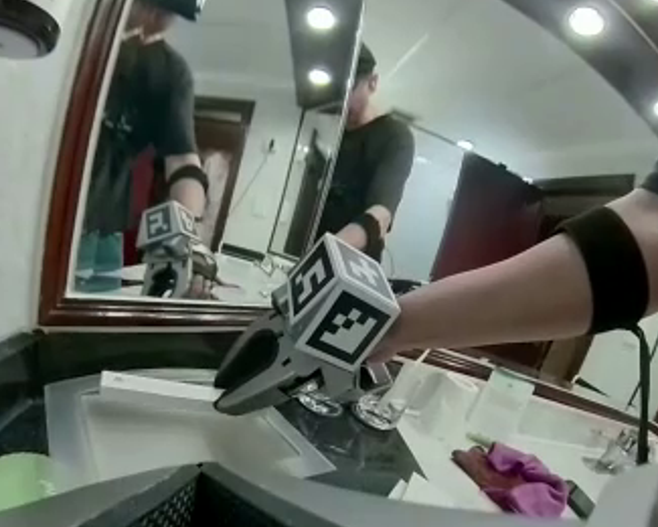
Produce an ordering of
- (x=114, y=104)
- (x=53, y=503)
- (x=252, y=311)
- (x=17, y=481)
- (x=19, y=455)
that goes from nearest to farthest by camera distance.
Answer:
(x=53, y=503)
(x=17, y=481)
(x=19, y=455)
(x=114, y=104)
(x=252, y=311)

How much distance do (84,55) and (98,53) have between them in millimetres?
15

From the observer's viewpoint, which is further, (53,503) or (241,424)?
(241,424)

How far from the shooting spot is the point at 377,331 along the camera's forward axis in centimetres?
25.2

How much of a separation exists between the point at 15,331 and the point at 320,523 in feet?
0.988

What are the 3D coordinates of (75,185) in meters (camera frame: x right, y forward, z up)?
(-0.220, 0.212, 0.083)

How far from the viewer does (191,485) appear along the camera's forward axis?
0.077 metres

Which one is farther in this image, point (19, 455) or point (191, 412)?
point (191, 412)

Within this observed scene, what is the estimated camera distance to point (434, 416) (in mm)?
549

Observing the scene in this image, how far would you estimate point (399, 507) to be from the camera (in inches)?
2.72

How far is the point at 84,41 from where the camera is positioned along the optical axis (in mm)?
186

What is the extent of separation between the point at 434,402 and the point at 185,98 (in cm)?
61.9

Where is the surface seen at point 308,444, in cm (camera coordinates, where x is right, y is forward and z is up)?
(-1.0, 32.2, -20.5)

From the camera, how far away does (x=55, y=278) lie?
0.684ft

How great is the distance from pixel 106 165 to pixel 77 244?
0.086 metres

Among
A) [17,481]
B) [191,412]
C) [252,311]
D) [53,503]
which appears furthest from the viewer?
[252,311]

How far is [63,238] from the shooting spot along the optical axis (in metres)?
0.210

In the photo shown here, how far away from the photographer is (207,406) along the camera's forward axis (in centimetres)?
27.8

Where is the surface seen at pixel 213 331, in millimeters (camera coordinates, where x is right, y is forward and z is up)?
(-152, 387, -92)

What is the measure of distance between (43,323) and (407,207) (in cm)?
224.2

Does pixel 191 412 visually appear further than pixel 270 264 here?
No

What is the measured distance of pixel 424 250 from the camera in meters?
2.233

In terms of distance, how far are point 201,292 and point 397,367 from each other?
37.1 centimetres
